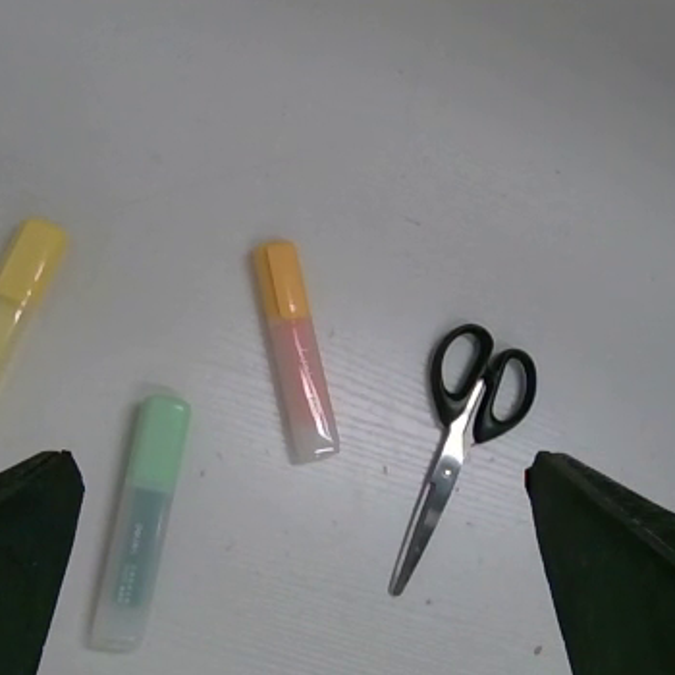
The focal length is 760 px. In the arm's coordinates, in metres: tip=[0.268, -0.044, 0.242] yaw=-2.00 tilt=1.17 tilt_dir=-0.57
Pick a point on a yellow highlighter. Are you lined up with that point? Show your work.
Yellow highlighter: at (22, 278)
Going straight down, the gripper lands at: (172, 536)
Offset right in the image: about -0.078 m
Offset up in the image: about 0.117 m
Image right, in the arm's axes = (cos(yaw), sin(yaw)) = (cos(-2.00), sin(-2.00)) = (-0.416, -0.909)
Image up, in the arm's axes = (-sin(yaw), cos(yaw)) = (0.909, -0.416)
Move = offset right * image right + offset up * image up = -0.078 * (-0.416, -0.909) + 0.117 * (0.909, -0.416) = (0.139, 0.022) m
Target = tip + move = (0.268, -0.044) + (0.139, 0.022) = (0.407, -0.022) m
Length of the move = sqrt(0.139^2 + 0.022^2) = 0.141 m
Lined up (within 0.02 m)? 0.141 >= 0.02, so no
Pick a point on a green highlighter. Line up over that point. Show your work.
Green highlighter: at (128, 577)
Going straight down, the gripper lands at: (172, 536)
Offset right in the image: about -0.020 m
Offset up in the image: about -0.019 m
Image right, in the arm's axes = (cos(yaw), sin(yaw)) = (cos(-2.00), sin(-2.00)) = (-0.416, -0.909)
Image up, in the arm's axes = (-sin(yaw), cos(yaw)) = (0.909, -0.416)
Move = offset right * image right + offset up * image up = -0.020 * (-0.416, -0.909) + (-0.019) * (0.909, -0.416) = (-0.009, 0.026) m
Target = tip + move = (0.268, -0.044) + (-0.009, 0.026) = (0.259, -0.018) m
Length of the move = sqrt((-0.009)^2 + 0.026^2) = 0.028 m
Lined up before moving (within 0.02 m)? 0.028 >= 0.02, so no
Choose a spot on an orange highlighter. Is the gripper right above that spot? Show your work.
Orange highlighter: at (278, 269)
Going straight down, the gripper lands at: (172, 536)
Offset right in the image: about 0.047 m
Offset up in the image: about 0.138 m
Image right, in the arm's axes = (cos(yaw), sin(yaw)) = (cos(-2.00), sin(-2.00)) = (-0.416, -0.909)
Image up, in the arm's axes = (-sin(yaw), cos(yaw)) = (0.909, -0.416)
Move = offset right * image right + offset up * image up = 0.047 * (-0.416, -0.909) + 0.138 * (0.909, -0.416) = (0.106, -0.100) m
Target = tip + move = (0.268, -0.044) + (0.106, -0.100) = (0.374, -0.144) m
Length of the move = sqrt(0.106^2 + (-0.100)^2) = 0.146 m
Lined up (within 0.02 m)? 0.146 >= 0.02, so no
